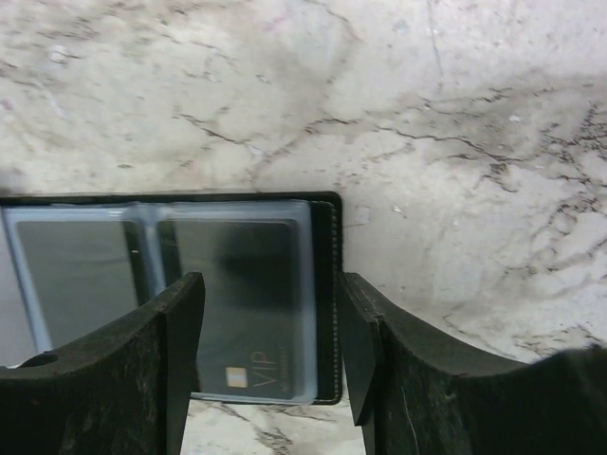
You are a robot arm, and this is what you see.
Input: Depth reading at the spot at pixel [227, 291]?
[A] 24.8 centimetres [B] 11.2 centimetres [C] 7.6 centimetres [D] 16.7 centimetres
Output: [D] 16.7 centimetres
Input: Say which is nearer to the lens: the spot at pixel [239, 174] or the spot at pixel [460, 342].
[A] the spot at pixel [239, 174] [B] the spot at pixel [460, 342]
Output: [B] the spot at pixel [460, 342]
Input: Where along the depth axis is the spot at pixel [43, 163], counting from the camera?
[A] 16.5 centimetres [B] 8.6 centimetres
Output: [A] 16.5 centimetres
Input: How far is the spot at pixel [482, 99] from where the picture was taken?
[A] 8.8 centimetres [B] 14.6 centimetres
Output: [B] 14.6 centimetres
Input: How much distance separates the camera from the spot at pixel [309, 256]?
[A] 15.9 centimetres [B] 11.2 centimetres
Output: [A] 15.9 centimetres
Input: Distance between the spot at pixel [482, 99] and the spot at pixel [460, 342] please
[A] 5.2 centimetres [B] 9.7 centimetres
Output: [B] 9.7 centimetres
